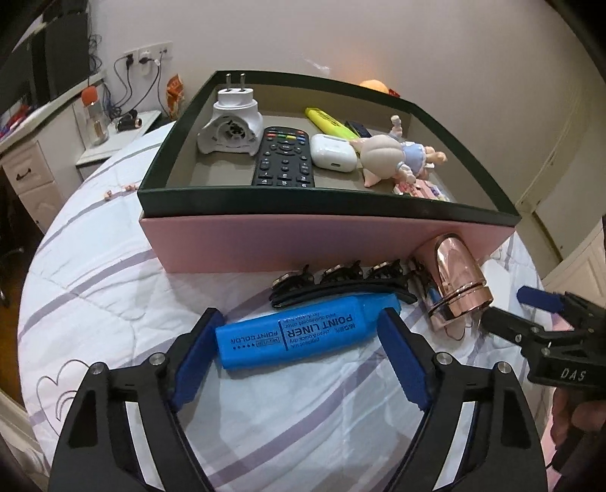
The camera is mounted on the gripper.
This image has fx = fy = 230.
- Judging by depth only, is the surface at column 300, row 350 nearer to the viewer than the surface at column 360, row 186? Reply YES or NO.
- YES
- What's the depth of the surface at column 379, row 67 in this frame?
- 81.7 centimeters
- How far away from the viewer does the surface at column 297, row 368 sit?
- 10.3 centimeters
- Guess how far the surface at column 444, row 225 is from the lens.
- 12.1 centimeters
- Does the surface at column 395, row 148 sit beyond the 9 centimeters mark from the camera? Reply YES or NO.
- YES
- Please tell me the depth of the surface at column 300, row 61 as seen from the camera.
- 78.0 centimeters
- Estimate the real-world distance between the surface at column 360, row 186 and the surface at column 379, row 67.
- 108.6 centimeters
